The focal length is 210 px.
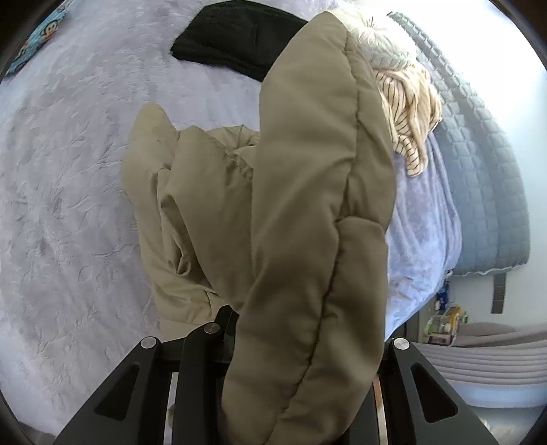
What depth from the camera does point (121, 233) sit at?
9.54 inches

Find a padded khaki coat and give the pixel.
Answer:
[219,205]

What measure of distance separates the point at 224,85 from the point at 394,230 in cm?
54.4

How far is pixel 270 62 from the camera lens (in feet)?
1.215

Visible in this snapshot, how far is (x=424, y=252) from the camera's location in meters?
0.524

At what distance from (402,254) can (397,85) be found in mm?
527

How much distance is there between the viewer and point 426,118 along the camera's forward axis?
1.686 ft

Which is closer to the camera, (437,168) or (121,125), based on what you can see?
(121,125)

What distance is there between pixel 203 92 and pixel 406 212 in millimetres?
601

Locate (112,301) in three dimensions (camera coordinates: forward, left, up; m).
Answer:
(0.218, 0.226, -0.094)

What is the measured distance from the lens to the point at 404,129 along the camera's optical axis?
533mm

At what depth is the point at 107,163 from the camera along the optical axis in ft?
0.764

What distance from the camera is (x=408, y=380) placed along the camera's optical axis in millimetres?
47

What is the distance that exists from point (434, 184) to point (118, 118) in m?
0.911

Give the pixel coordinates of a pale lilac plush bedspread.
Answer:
(68,191)

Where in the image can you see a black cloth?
[232,38]

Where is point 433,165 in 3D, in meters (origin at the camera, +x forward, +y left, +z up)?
(0.610, -0.595, 0.256)

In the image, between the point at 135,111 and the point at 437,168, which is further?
the point at 437,168

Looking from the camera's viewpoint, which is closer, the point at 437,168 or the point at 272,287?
the point at 272,287

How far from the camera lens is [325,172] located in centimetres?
6.4
